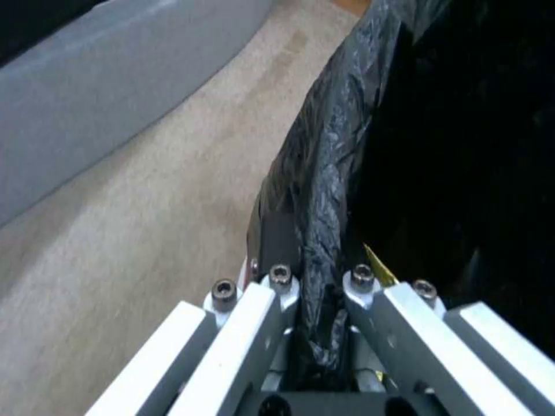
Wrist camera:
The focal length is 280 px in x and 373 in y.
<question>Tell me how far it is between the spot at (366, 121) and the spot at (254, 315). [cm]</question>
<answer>I'd say 7.1 centimeters.</answer>
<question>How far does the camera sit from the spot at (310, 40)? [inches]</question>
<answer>Close to 32.1 inches.</answer>
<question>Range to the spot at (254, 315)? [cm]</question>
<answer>Somewhere near 8.0 centimeters.</answer>
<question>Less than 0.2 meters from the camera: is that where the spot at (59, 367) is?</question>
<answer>nope</answer>
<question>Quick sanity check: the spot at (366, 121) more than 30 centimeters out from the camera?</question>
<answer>nope</answer>
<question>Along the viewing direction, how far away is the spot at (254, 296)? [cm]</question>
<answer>Close to 8.6 centimeters.</answer>
